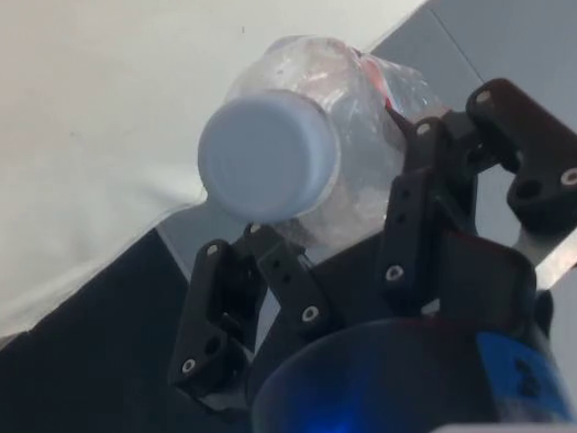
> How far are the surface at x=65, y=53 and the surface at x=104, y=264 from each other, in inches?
22.4
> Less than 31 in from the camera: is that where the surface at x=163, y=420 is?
No
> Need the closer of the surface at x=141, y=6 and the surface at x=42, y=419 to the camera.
surface at x=141, y=6
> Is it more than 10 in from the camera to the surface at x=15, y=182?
Yes
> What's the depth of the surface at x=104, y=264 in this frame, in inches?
37.7
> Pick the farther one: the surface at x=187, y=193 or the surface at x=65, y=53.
surface at x=187, y=193
